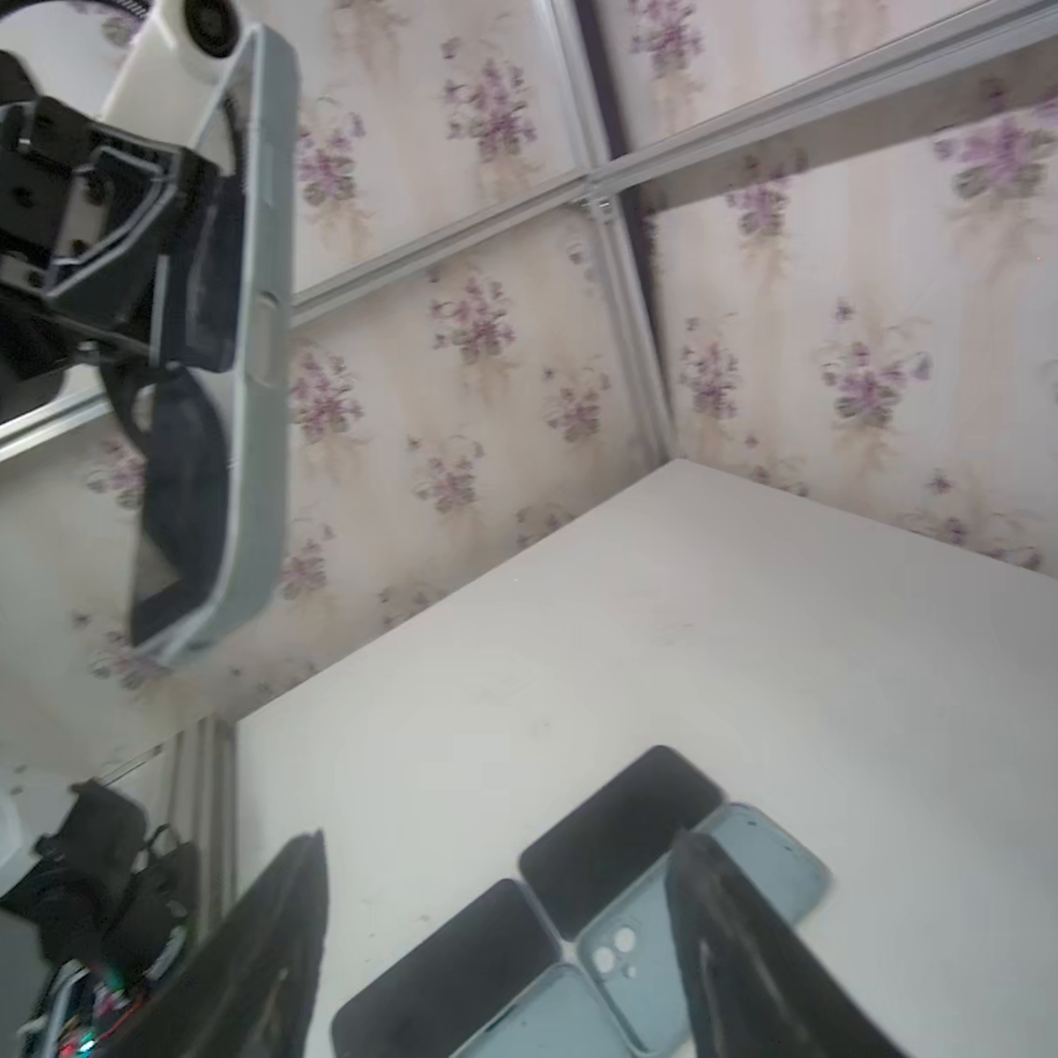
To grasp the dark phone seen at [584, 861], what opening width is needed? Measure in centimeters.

6.3

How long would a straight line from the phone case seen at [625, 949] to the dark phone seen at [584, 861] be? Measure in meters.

0.059

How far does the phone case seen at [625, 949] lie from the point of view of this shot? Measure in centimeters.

37.0

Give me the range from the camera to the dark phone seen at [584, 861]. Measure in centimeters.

42.0

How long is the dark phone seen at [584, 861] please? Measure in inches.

5.7

